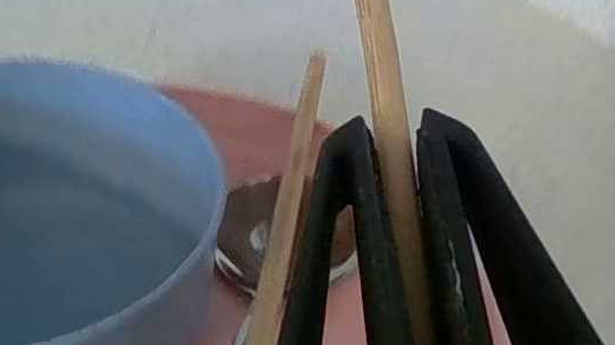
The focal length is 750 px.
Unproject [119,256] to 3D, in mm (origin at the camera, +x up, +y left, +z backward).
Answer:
(-27, 59, -240)

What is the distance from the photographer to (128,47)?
35.0cm

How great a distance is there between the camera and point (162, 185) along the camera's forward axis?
24.0 cm

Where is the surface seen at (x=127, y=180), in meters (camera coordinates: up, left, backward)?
(-0.003, 0.058, -0.246)

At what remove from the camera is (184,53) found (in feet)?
1.152

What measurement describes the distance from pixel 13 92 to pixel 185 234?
0.067 metres

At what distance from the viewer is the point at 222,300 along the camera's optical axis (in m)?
0.237

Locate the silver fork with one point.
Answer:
[254, 234]

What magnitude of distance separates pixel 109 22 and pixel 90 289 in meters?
0.177

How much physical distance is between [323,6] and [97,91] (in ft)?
0.653

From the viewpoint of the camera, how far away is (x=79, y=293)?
9.03 inches

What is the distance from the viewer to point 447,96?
350mm

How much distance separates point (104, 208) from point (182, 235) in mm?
31

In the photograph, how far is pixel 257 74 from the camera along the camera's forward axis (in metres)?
0.343

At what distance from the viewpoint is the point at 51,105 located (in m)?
0.236
